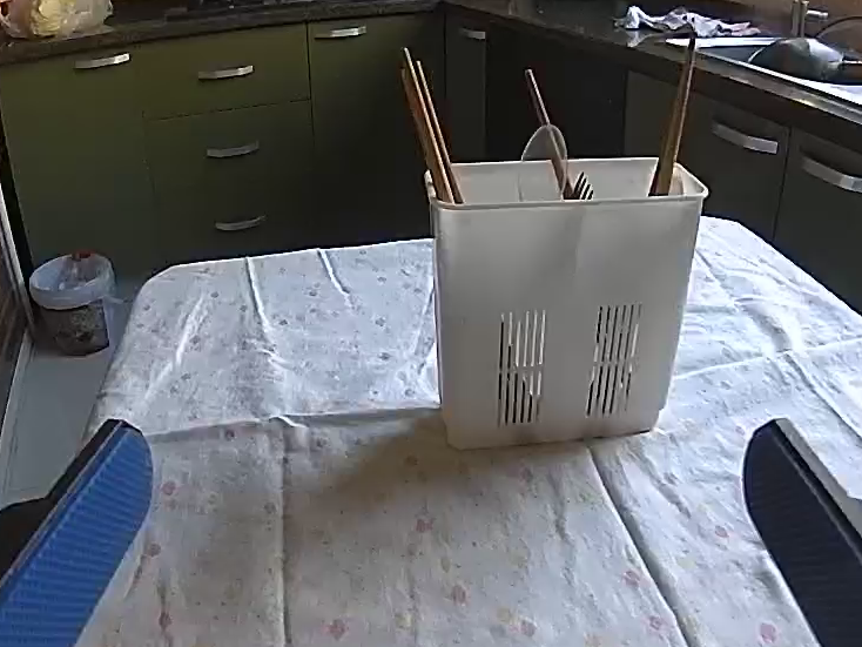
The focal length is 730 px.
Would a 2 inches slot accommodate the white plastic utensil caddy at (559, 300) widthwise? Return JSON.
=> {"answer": false}
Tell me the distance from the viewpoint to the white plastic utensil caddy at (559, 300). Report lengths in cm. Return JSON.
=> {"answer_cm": 37.6}
